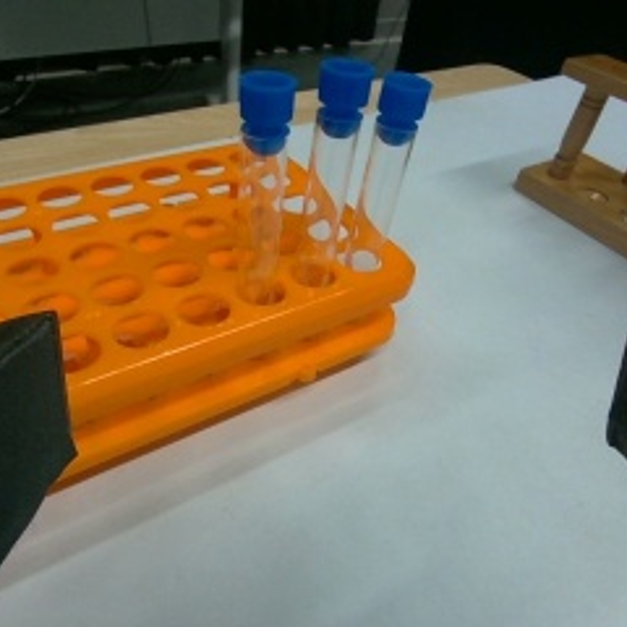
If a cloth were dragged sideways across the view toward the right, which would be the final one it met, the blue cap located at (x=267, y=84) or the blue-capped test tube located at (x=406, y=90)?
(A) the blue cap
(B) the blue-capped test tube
(B)

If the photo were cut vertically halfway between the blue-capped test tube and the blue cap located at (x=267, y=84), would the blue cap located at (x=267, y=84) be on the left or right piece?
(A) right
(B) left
(B)

